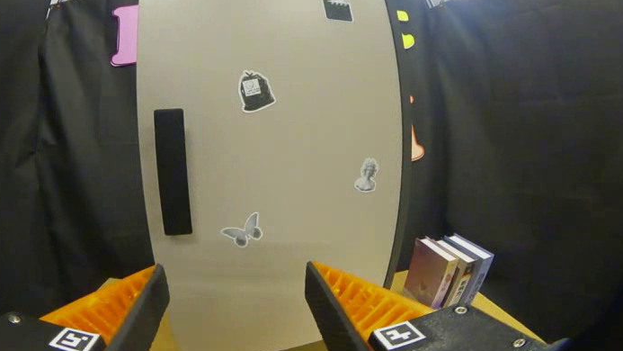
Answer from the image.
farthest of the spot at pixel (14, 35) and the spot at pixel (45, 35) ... the spot at pixel (45, 35)
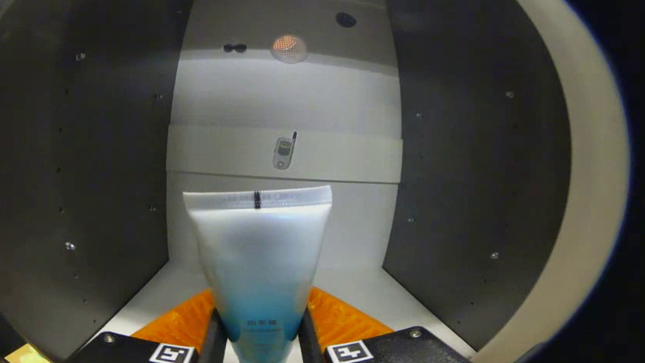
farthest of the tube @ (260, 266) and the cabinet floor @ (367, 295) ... the cabinet floor
